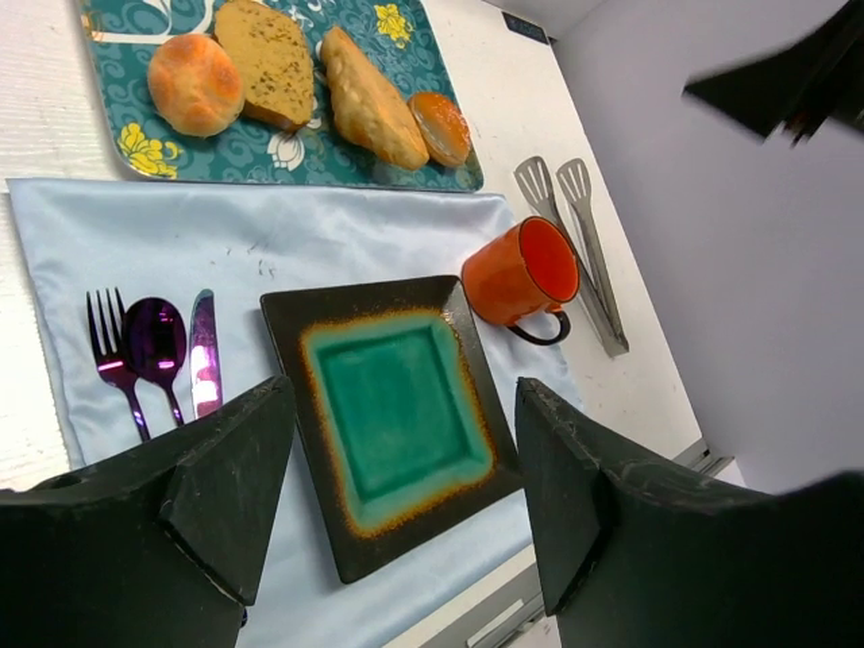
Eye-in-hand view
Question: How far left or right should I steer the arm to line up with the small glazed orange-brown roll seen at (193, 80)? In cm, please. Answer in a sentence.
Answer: The off-center distance of the small glazed orange-brown roll seen at (193, 80) from the gripper centerline is 15.6 cm left.

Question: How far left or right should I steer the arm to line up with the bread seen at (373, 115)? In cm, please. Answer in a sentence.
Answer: The off-center distance of the bread seen at (373, 115) from the gripper centerline is 3.9 cm left.

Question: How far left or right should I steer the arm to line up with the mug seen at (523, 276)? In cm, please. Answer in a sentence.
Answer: The off-center distance of the mug seen at (523, 276) from the gripper centerline is 9.6 cm right.

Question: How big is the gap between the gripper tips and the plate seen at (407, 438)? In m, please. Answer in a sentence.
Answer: The Euclidean distance from the gripper fingertips to the plate seen at (407, 438) is 0.294 m.

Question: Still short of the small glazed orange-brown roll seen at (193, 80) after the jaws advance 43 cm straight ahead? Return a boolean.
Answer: False

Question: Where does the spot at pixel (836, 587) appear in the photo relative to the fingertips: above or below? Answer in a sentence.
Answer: The spot at pixel (836, 587) appears below the fingertips in the photo.

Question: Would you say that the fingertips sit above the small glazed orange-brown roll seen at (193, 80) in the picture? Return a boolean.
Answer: False.

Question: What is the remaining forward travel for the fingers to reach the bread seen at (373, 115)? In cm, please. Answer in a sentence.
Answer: For the fingertips to be even with the bread seen at (373, 115), the arm must advance 34.8 cm.

